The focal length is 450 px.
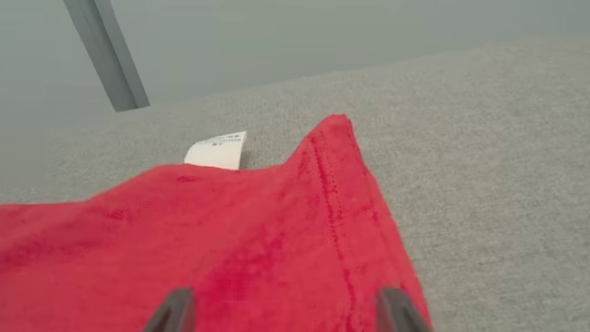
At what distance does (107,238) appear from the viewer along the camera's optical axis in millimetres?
177

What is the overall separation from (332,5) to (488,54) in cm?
29.1

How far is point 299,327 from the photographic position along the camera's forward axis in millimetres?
131

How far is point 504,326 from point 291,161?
0.344 ft

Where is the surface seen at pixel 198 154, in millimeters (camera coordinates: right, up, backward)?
(-46, 5, -214)

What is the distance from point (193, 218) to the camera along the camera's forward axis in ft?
0.605

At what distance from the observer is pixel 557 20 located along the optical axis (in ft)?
1.898

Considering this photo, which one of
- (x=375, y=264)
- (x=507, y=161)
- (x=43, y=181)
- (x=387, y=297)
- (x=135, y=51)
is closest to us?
(x=387, y=297)

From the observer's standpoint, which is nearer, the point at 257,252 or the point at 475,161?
the point at 257,252

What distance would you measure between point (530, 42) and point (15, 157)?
1.156ft

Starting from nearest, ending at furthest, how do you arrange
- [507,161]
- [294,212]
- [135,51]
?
1. [294,212]
2. [507,161]
3. [135,51]

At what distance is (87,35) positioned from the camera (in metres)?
0.607

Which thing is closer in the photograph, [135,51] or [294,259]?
[294,259]

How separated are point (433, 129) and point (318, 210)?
9.4 centimetres

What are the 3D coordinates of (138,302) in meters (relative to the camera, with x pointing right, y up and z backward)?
(-0.055, -0.047, -0.150)

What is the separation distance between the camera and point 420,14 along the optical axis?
22.83 inches

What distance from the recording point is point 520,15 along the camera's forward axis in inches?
22.75

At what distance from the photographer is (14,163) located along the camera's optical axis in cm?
27.4

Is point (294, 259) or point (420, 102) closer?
point (294, 259)

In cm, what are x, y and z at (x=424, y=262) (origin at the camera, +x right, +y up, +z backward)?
(4.6, -3.4, -15.6)

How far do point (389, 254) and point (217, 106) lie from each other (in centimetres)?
19.0

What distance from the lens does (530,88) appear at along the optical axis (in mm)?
266

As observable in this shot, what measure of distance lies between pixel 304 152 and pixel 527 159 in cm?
9.9
